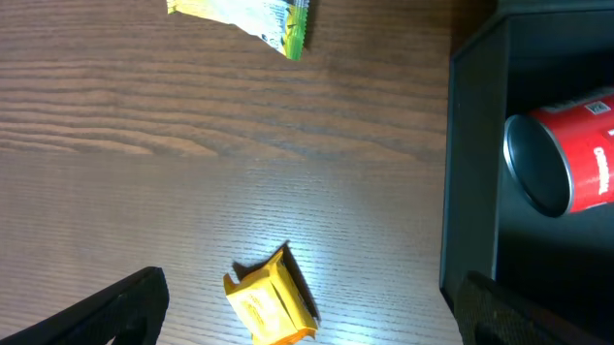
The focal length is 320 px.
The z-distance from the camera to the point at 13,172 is 11.8 inches.
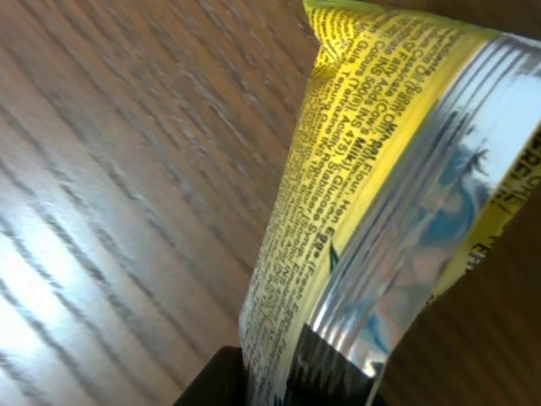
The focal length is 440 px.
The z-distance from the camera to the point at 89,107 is 3.9 inches.
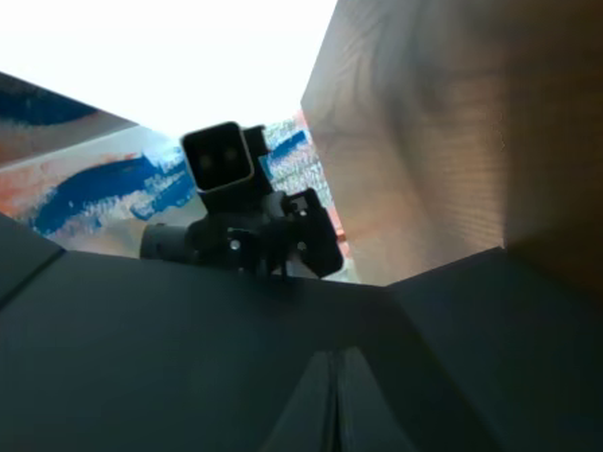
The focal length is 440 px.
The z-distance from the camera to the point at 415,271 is 20.1 inches.
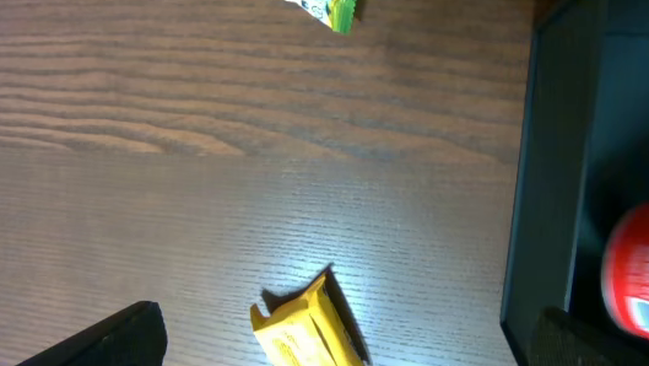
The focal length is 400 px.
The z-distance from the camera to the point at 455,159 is 9.4 inches.
